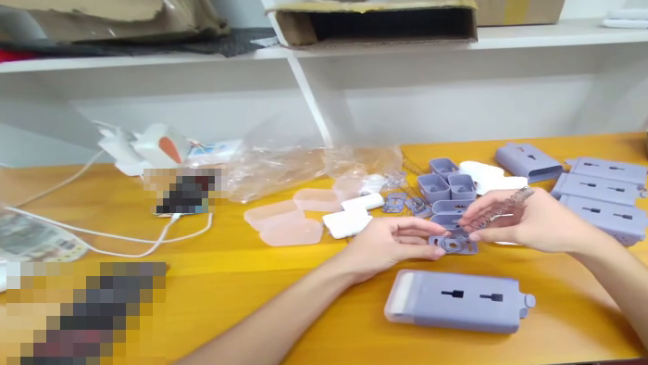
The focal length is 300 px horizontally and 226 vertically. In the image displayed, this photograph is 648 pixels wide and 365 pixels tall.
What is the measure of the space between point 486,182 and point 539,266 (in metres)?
0.206

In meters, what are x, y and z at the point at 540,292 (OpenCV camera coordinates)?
(0.234, 0.159, 0.258)

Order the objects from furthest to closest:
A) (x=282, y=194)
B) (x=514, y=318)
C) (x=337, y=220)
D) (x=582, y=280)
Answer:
1. (x=282, y=194)
2. (x=337, y=220)
3. (x=582, y=280)
4. (x=514, y=318)

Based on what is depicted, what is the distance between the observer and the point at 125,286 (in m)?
0.466

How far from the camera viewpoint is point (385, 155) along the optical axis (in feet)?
1.885

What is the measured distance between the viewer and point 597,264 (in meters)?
0.195

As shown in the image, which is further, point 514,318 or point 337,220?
point 337,220

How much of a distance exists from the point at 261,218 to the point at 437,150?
13.82 inches

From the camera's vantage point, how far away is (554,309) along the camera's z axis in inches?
9.15

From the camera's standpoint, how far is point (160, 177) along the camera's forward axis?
756 mm

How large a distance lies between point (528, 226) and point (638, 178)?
0.312 meters

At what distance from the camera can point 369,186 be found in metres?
0.514

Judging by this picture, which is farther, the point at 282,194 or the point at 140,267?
the point at 282,194

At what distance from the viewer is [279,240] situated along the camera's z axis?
0.464 metres

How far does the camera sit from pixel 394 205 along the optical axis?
0.478 m

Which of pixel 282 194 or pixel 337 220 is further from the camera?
pixel 282 194

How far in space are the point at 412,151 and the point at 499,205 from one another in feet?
1.160

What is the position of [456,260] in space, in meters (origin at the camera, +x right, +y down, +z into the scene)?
(0.159, 0.127, 0.342)

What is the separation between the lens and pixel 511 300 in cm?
22.7

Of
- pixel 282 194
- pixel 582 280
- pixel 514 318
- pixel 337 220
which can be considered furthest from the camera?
pixel 282 194

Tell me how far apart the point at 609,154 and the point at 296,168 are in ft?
2.033

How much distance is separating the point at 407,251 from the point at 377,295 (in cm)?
8.0

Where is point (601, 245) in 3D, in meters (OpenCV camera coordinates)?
(0.243, 0.066, 0.198)
